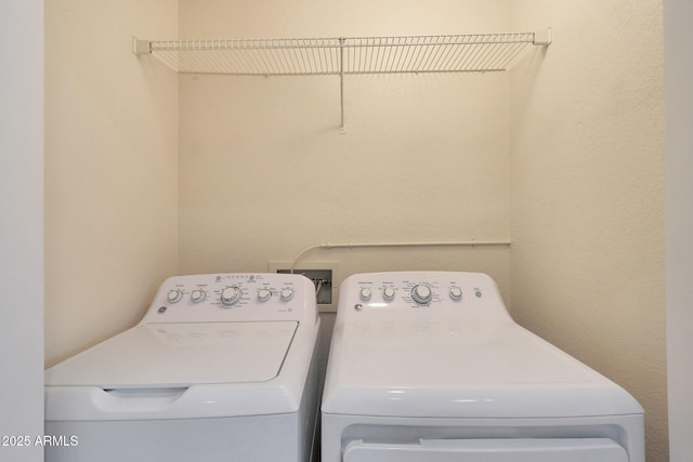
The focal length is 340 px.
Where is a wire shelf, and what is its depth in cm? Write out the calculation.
Position in the image: (343, 55)
Opposite edges: (139, 55), (548, 42)
Apparent span = sqrt((548 - 139)^2 + (55 - 42)^2) = 409 px
Physical span: about 148.0 cm
Depth = focal length * physical span / apparent span = 340 * 148.0 / 409 = 123.0 cm
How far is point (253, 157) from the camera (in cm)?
127.1
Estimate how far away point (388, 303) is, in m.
1.019
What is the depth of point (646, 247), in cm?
73.0
